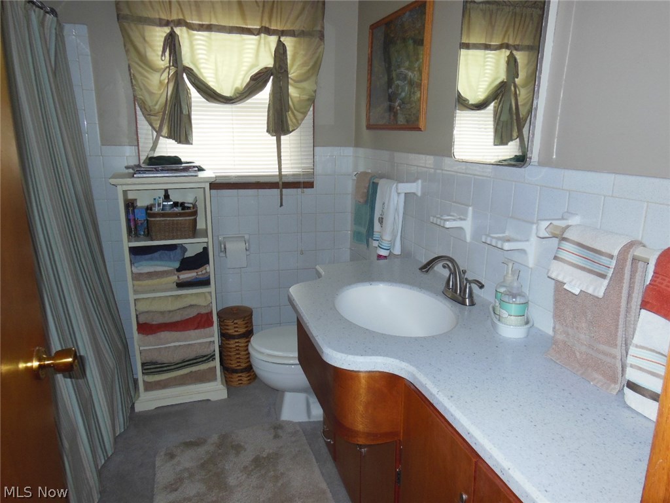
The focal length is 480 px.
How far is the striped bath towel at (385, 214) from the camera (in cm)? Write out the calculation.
Opposite edges: (389, 179), (385, 258)
Actual size ≈ 34.6 cm
Size in pixels = √((389 - 385)² + (258 - 179)²) = 79 px
Distance from the camera = focal length × actual size / size in pixels = 480 × 34.6 / 79 = 210.2 cm
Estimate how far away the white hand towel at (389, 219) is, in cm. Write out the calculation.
Opposite edges: (389, 179), (385, 258)
Actual size ≈ 34.6 cm
Size in pixels = √((389 - 385)² + (258 - 179)²) = 79 px
Distance from the camera = focal length × actual size / size in pixels = 480 × 34.6 / 79 = 210.2 cm
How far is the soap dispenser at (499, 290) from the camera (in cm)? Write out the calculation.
Opposite edges: (513, 261), (495, 314)
Actual size ≈ 15.9 cm
Size in pixels = √((513 - 495)² + (314 - 261)²) = 56 px
Distance from the camera = focal length × actual size / size in pixels = 480 × 15.9 / 56 = 136.3 cm
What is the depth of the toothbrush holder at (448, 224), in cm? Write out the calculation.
Opposite edges: (430, 220), (472, 220)
Actual size ≈ 14.8 cm
Size in pixels = 472 - 430 = 42 px
Distance from the camera = focal length × actual size / size in pixels = 480 × 14.8 / 42 = 169.1 cm
